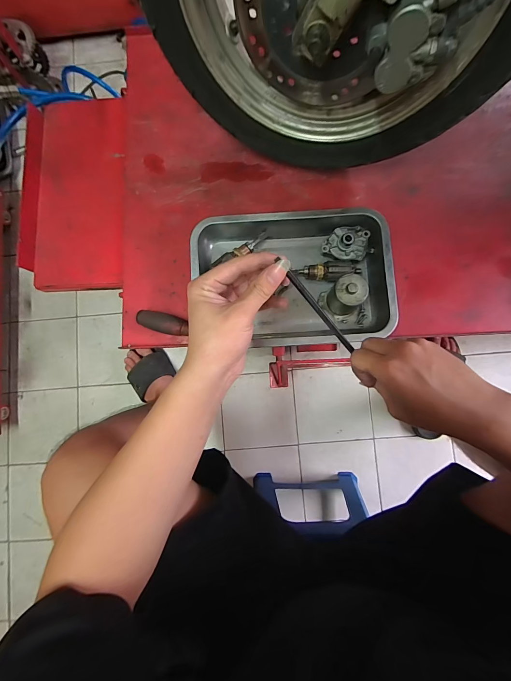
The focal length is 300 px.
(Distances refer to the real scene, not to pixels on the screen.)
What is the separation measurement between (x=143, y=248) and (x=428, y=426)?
0.49 metres

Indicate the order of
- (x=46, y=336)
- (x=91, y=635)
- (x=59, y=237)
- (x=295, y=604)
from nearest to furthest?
(x=91, y=635) → (x=295, y=604) → (x=59, y=237) → (x=46, y=336)

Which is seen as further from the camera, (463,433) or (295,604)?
(295,604)

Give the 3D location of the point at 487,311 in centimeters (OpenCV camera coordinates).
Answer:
(37.2, -4.7, 47.9)

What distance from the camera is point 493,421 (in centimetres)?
25.6

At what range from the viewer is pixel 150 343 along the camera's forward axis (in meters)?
0.51

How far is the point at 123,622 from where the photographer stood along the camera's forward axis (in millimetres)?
253

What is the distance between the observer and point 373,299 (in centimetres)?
48.8

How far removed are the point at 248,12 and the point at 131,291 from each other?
0.39m

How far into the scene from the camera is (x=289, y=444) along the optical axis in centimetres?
79.9

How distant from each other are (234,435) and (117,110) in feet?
2.49

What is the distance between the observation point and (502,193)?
1.668 feet

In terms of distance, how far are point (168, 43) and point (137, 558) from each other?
57.3cm

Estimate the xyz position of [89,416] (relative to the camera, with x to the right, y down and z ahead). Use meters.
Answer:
(-0.458, 0.210, 0.823)

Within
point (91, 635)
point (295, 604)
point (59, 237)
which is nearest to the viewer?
point (91, 635)

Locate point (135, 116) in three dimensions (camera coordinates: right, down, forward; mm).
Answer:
(-222, -416, 554)

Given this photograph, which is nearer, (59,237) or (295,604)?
(295,604)

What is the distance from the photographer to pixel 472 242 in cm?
49.9

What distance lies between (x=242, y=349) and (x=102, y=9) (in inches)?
52.17

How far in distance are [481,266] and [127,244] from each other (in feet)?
1.96

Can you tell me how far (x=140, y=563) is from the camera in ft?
0.86

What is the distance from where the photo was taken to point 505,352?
2.581ft

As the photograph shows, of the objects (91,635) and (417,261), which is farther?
(417,261)
